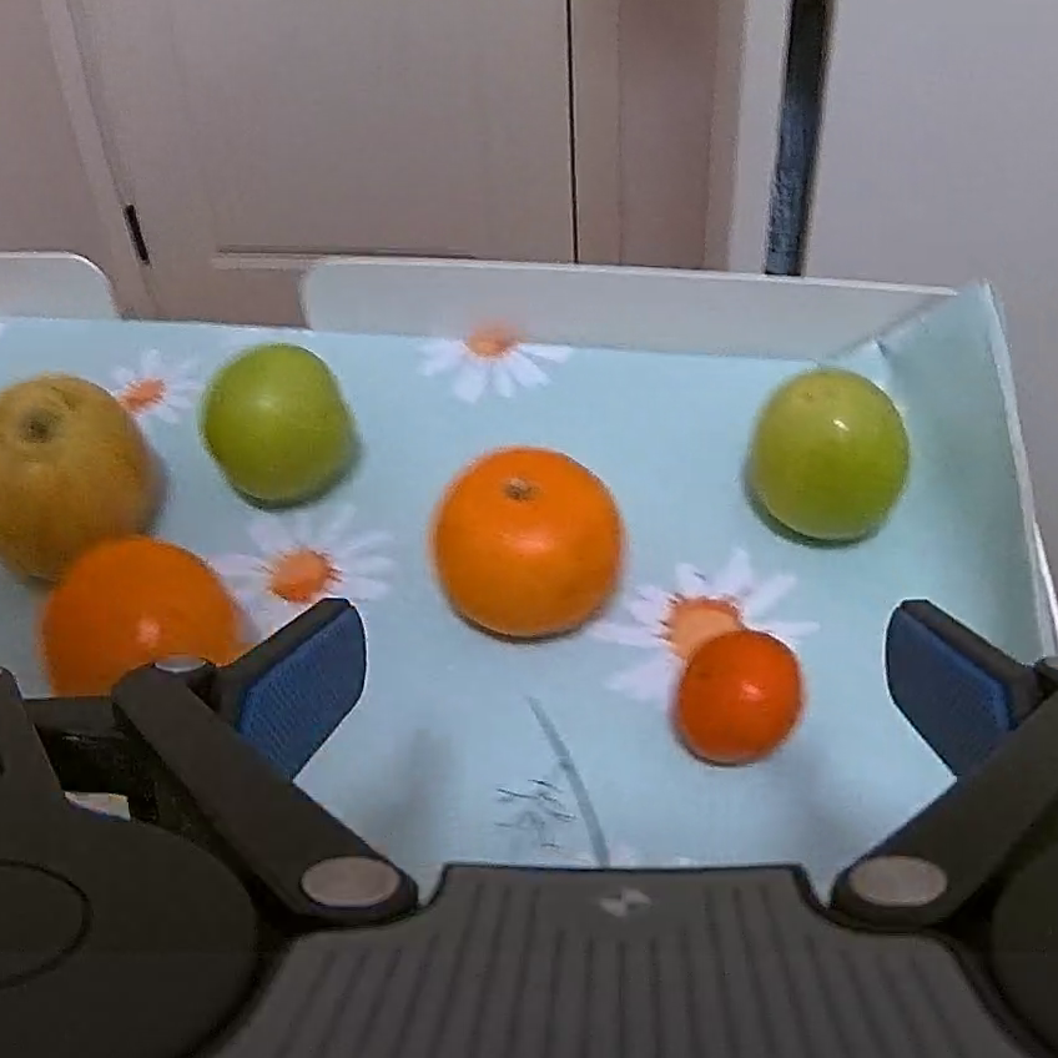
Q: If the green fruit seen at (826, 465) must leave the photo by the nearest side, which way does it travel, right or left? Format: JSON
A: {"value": "right"}
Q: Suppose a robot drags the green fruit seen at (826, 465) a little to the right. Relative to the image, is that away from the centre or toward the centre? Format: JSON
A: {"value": "away from the centre"}
